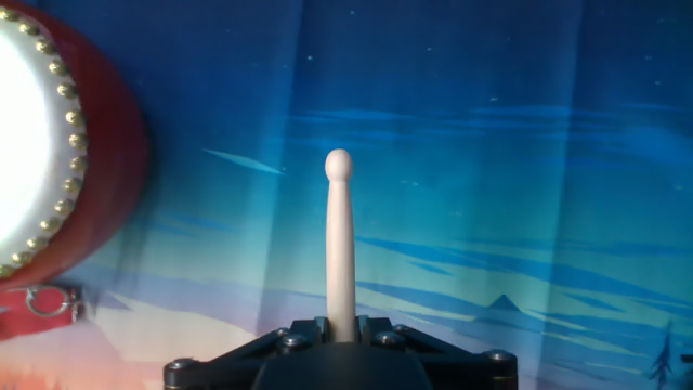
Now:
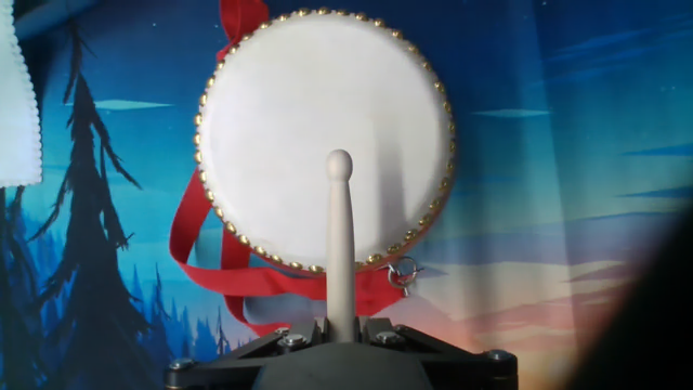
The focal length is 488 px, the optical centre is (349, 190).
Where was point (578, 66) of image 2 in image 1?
[326, 133]
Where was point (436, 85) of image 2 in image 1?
[67, 114]
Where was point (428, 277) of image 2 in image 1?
[109, 308]
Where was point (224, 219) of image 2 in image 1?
out of view
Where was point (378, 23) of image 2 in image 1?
[23, 28]
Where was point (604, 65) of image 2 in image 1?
[352, 140]
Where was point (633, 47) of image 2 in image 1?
[388, 129]
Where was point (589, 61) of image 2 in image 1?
[339, 131]
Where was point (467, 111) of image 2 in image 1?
[200, 145]
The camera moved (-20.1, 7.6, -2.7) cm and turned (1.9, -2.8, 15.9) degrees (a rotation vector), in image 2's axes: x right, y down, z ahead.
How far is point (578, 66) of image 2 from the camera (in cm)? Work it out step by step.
Same point in image 1: (326, 133)
Lens distortion: small
With the camera's turn undone = (326, 133) rotated by (-1.9, 2.8, -15.9) degrees = (337, 154)
Disparity in x = 337 − 578 = -241 px
Pixels from centre = 337 − 349 = -12 px
Depth = (focal length × move right − pixels from centre × move ahead) ÷ disparity = (488 × (-20.1) − (-12) × (-2.7)) ÷ (-241) = (-9808.8 − 32.4) ÷ (-241) = -9841.2 ÷ (-241) = 40.8 cm
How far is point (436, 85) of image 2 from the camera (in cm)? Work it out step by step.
Same point in image 1: (67, 114)
Lens distortion: small
With the camera's turn undone = (67, 114) rotated by (-1.9, 2.8, -15.9) degrees = (91, 207)
Disparity in x = 91 − 436 = -345 px
Pixels from centre = 91 − 349 = -258 px
Depth = (focal length × move right − pixels from centre × move ahead) ÷ disparity = (488 × (-20.1) − (-258) × (-2.7)) ÷ (-345) = (-9808.8 − 696.6) ÷ (-345) = -10505.4 ÷ (-345) = 30.5 cm
